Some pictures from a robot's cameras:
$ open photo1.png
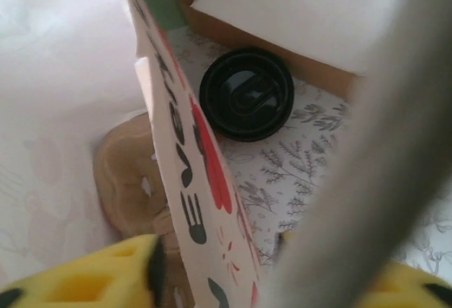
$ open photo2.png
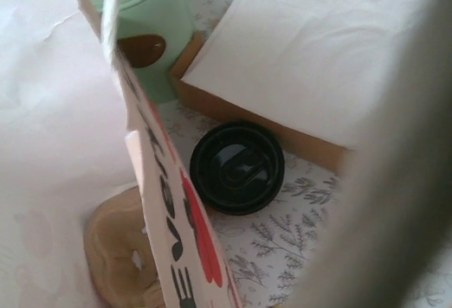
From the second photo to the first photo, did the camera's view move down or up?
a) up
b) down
b)
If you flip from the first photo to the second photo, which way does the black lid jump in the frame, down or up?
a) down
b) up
a)
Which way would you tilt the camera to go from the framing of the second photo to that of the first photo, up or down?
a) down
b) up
a)
